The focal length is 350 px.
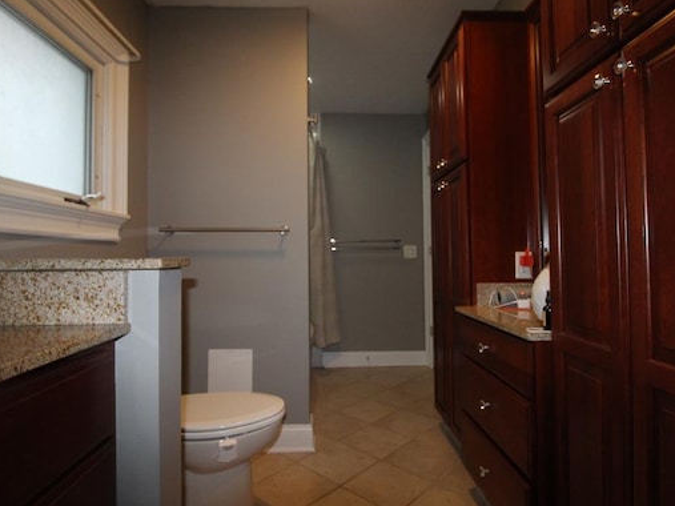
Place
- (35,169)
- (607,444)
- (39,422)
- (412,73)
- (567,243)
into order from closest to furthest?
(39,422) < (607,444) < (567,243) < (35,169) < (412,73)

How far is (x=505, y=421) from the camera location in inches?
46.3

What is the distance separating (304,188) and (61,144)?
1.08 meters

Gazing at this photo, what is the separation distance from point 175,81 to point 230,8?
0.52 meters

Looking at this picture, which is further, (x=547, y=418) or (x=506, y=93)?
(x=506, y=93)

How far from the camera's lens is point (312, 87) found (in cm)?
294

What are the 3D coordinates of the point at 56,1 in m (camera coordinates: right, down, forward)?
(-1.05, -0.94, 1.37)

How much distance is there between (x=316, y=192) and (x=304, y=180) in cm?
108

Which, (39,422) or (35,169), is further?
(35,169)

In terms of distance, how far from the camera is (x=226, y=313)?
6.45 ft

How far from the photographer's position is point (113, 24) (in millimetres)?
1717

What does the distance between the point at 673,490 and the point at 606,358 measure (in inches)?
10.1

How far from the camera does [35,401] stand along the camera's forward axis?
1.86 ft

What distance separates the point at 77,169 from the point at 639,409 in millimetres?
2100

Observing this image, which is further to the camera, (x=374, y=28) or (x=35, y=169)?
(x=374, y=28)

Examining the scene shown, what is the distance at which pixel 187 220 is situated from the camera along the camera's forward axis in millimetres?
1992

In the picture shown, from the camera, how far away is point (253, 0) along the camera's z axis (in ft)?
6.47

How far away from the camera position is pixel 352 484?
159 cm

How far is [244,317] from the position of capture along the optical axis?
197 centimetres

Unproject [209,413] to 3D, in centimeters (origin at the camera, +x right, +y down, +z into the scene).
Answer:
(-45, 58, 127)

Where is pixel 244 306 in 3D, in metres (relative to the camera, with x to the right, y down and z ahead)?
(-0.51, 0.30, 1.97)

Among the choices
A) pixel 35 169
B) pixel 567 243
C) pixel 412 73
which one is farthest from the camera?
pixel 412 73

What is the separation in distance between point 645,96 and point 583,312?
50cm
